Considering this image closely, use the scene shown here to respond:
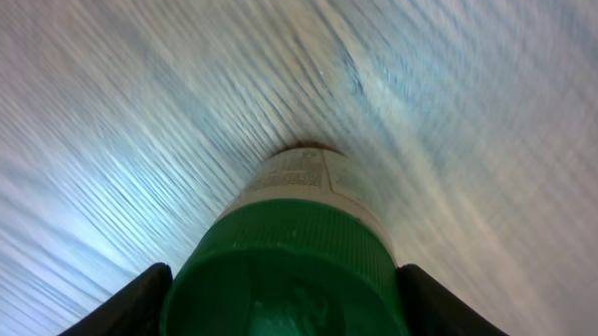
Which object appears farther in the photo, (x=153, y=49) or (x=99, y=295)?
(x=99, y=295)

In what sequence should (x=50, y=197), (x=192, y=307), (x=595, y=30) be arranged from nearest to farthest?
(x=192, y=307), (x=595, y=30), (x=50, y=197)

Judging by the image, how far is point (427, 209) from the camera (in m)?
0.164

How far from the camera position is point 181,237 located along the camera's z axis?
0.562 ft

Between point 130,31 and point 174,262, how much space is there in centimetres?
11.9

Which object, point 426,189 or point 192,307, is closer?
point 192,307

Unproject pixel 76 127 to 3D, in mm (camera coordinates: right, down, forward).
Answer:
(-109, -20, 155)

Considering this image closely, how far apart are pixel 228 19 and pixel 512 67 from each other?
0.128m

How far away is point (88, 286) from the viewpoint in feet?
0.596

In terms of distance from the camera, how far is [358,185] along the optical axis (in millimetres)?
145

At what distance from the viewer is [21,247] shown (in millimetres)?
175

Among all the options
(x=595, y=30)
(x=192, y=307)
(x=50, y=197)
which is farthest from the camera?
(x=50, y=197)

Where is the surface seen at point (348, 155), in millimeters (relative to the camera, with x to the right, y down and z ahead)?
(24, -6, 157)

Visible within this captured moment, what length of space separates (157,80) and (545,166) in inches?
7.47

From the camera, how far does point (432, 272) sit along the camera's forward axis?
17.5 cm

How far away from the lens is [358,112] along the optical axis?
5.95 inches

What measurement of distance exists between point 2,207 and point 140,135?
9.0 centimetres

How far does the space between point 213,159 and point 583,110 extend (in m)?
0.175

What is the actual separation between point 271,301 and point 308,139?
0.295 feet

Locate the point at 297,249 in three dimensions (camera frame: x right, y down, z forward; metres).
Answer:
(0.000, 0.018, 0.073)

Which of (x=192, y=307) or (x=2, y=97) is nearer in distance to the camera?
(x=192, y=307)

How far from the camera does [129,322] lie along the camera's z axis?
0.214ft

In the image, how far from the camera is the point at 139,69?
0.480 ft
